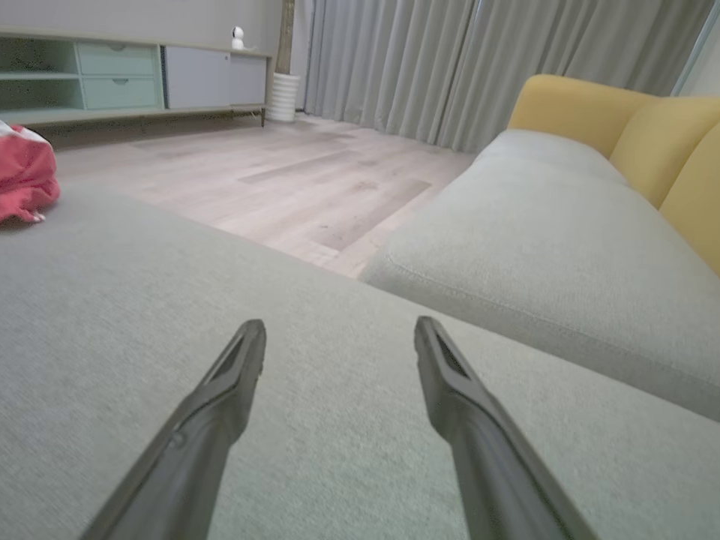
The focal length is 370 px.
Prompt: For the spot at pixel (90,153) and the spot at pixel (701,373), which is farther from the camera?
Response: the spot at pixel (90,153)

Prompt: Tell me how far it is between the spot at pixel (379,43) and the spot at pixel (150,109).
Response: 232 centimetres

Prompt: What's the camera's distance to the spot at pixel (653,221)?
Response: 88 centimetres

Prompt: Camera distance of the spot at pixel (547,133)?
Response: 241 centimetres

